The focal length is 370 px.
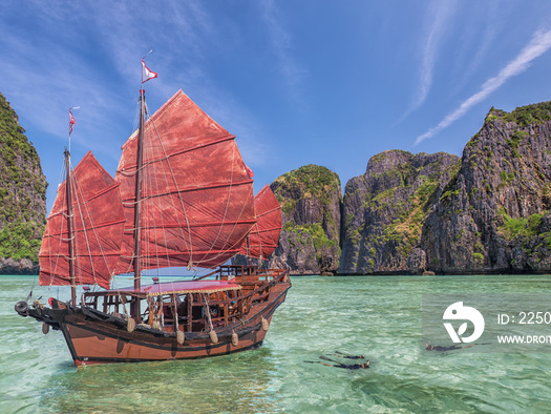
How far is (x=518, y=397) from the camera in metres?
8.70

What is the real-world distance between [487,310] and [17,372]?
24.5 meters

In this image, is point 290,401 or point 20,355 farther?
point 20,355

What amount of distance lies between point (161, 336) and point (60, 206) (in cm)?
940

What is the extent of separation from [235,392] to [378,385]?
11.9 ft

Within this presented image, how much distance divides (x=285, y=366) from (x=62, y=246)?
11598 millimetres

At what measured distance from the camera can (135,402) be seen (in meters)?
8.07

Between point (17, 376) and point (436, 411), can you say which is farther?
point (17, 376)

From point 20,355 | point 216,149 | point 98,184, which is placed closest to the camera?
point 20,355

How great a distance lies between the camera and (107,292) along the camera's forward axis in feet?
38.5

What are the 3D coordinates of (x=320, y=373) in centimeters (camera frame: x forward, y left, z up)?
(1059, -126, -472)

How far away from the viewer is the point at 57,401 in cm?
812

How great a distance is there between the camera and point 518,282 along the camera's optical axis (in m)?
54.8

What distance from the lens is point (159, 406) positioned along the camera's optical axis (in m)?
7.90

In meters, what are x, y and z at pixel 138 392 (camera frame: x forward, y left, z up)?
(8.76, 3.33, -4.46)

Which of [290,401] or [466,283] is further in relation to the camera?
[466,283]

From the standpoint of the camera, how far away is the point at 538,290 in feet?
124

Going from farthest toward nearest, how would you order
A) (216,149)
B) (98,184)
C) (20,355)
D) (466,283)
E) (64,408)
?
(466,283) → (216,149) → (98,184) → (20,355) → (64,408)

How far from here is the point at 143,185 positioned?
17138 millimetres

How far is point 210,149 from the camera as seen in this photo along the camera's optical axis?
18070mm

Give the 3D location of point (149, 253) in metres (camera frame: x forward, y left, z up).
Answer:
(18.46, 6.41, -2.37)

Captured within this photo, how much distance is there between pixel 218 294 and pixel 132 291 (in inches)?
151

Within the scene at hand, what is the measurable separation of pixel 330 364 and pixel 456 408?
4173mm
